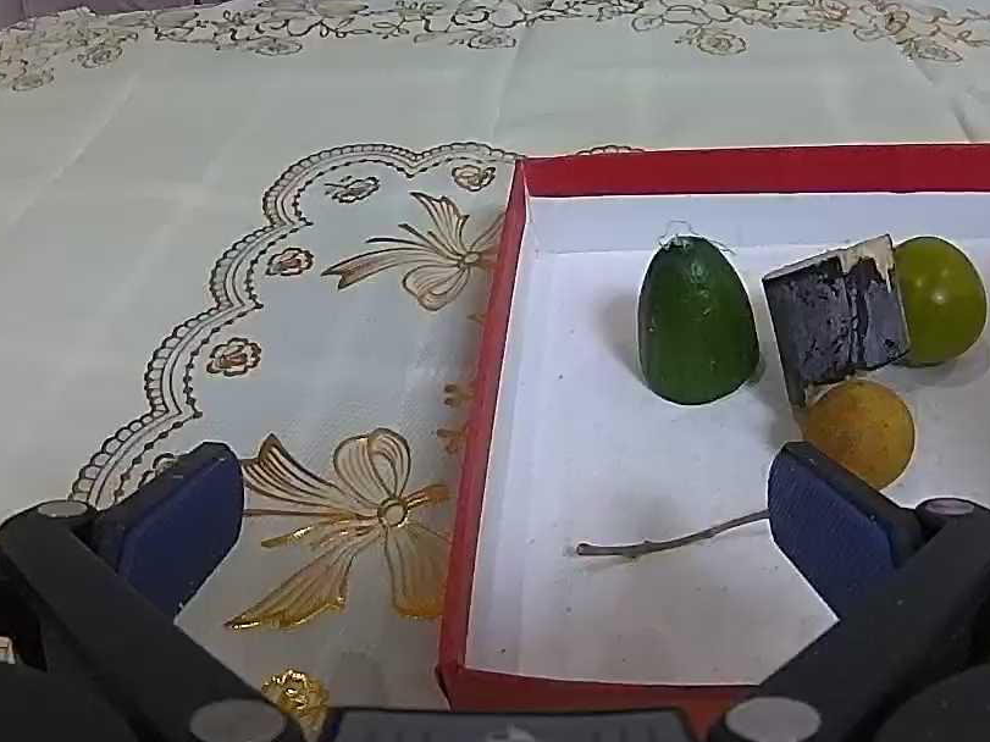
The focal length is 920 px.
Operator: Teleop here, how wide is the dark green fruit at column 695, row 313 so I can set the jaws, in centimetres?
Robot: 3.0 centimetres
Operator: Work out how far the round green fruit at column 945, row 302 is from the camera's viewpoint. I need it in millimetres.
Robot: 227 millimetres
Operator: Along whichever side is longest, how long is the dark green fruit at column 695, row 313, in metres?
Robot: 0.044 metres
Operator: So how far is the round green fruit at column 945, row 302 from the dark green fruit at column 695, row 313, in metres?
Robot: 0.071 metres
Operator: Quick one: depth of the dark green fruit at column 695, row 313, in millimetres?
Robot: 229 millimetres
